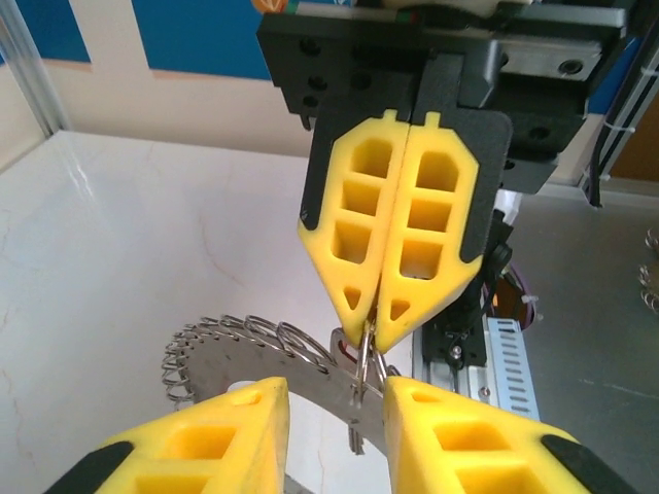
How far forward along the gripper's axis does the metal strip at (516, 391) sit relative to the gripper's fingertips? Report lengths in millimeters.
253

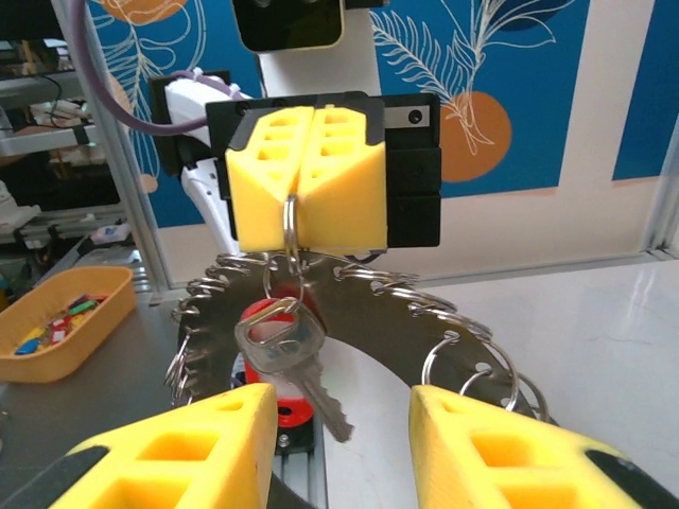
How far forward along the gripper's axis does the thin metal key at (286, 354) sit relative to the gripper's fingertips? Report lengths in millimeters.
22

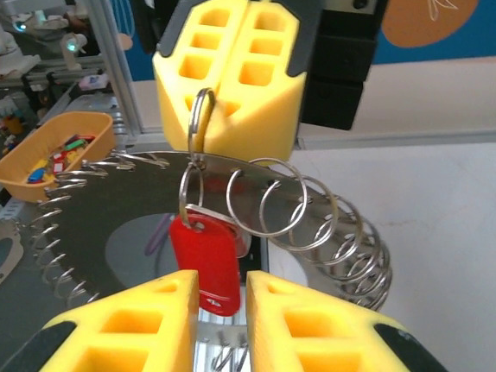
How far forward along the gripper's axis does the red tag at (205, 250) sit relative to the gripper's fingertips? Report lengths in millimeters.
14

